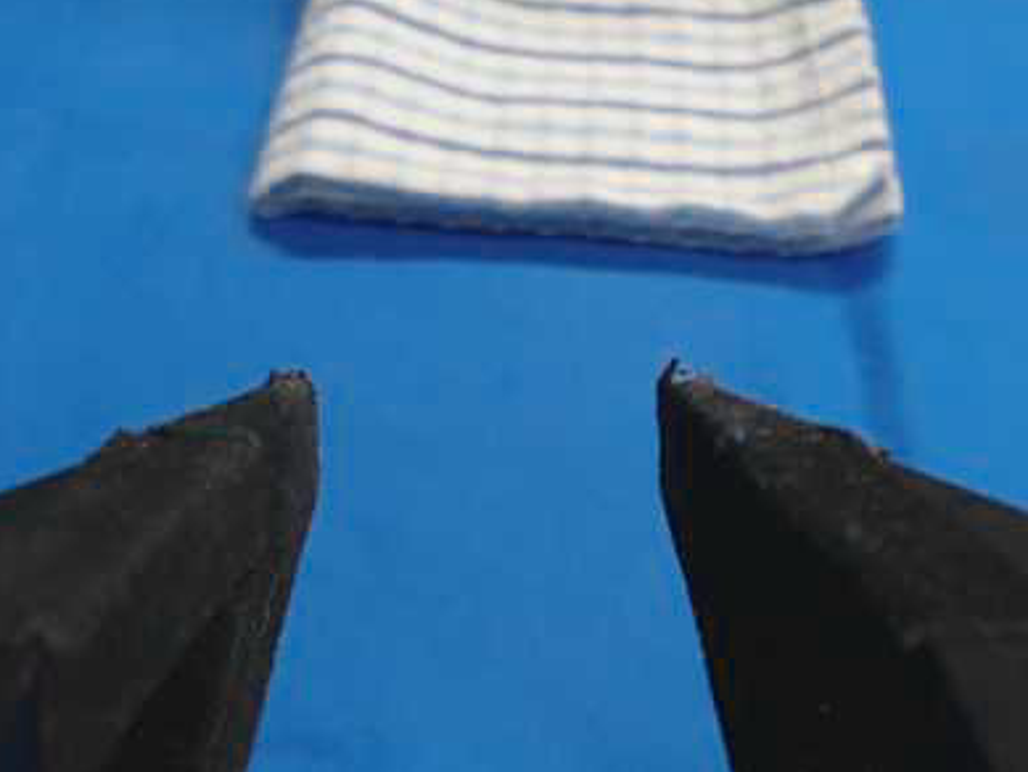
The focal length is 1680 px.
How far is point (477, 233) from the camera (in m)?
0.471
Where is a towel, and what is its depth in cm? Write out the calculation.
Location: (484, 83)
Opposite edges: (293, 57), (883, 100)
Span in the image = sqrt((883 - 293)^2 + (100 - 57)^2) = 592 px
True span ≈ 17.3 cm
Depth = focal length * true span / span in the image = 1680 * 17.3 / 592 = 49.1 cm
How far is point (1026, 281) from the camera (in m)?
0.462
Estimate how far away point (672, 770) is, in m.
0.350
